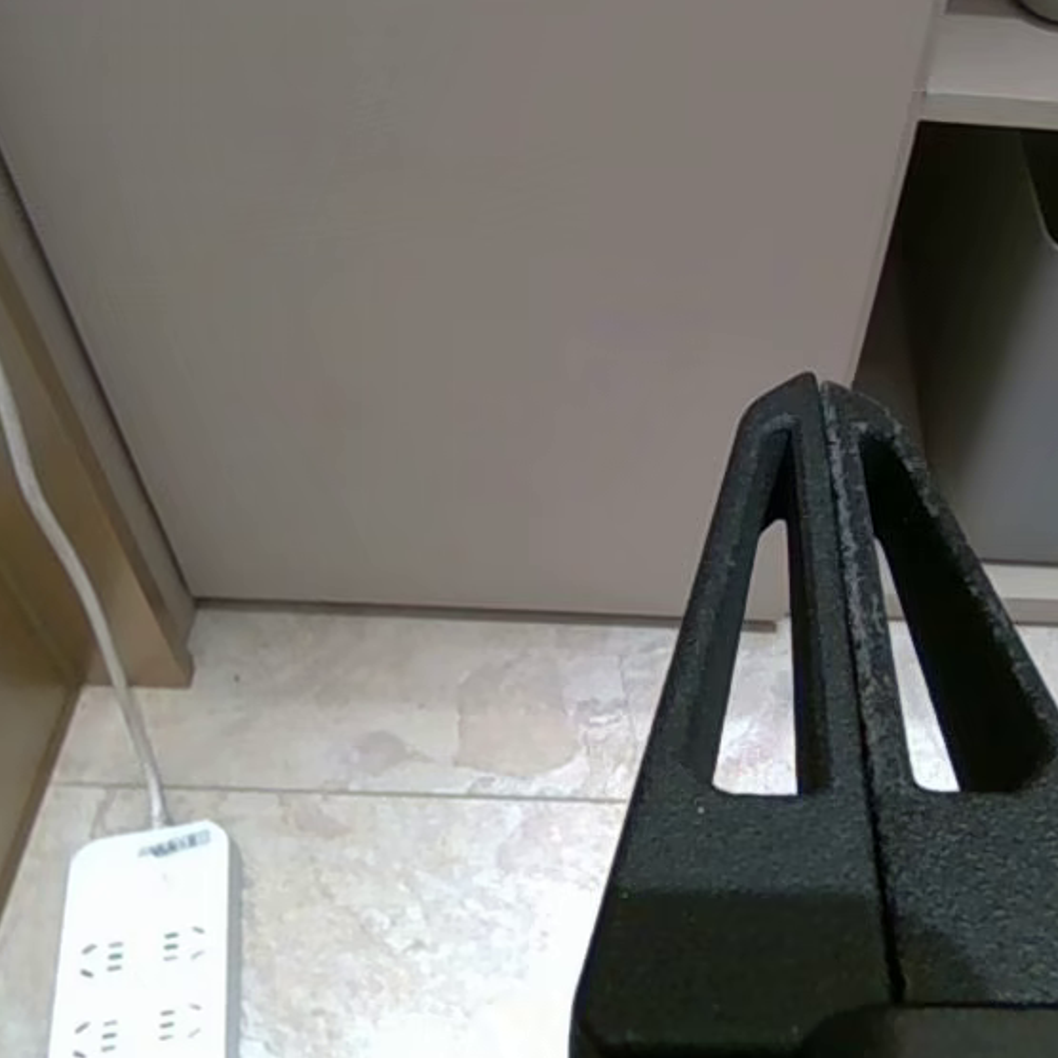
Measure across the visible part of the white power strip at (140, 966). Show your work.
Real span ≈ 10.1 cm
Edge pixels: (58, 966), (235, 966)
Span in pixels = 235 − 58 = 177 px
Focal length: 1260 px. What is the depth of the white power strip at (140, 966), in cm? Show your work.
Depth = focal length × real span / span in pixels = 1260 × 10.1 / 177 = 71.9 cm
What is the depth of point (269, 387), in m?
0.697
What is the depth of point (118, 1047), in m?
0.690
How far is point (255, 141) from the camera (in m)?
0.564
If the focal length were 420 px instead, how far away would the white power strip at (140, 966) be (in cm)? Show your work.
Depth = focal length × real span / span in pixels = 420 × 10.1 / 177 = 24.0 cm
